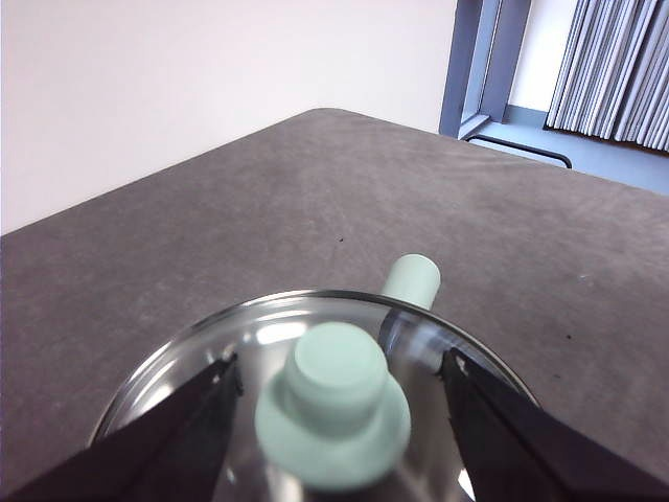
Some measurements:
3D dist the point at [612, 206] to the point at [492, 190] = 15.3 centimeters.
camera-to-knob @ [335, 402] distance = 14.0 centimeters.
the point at [612, 206] depth (from camera) = 62.8 centimeters.
the point at [555, 244] camera range = 54.6 centimeters.
the point at [206, 185] camera distance = 61.4 centimeters.
distance from camera to the point at [39, 225] = 52.1 centimeters.
the point at [336, 442] depth (from camera) = 14.7 centimeters.
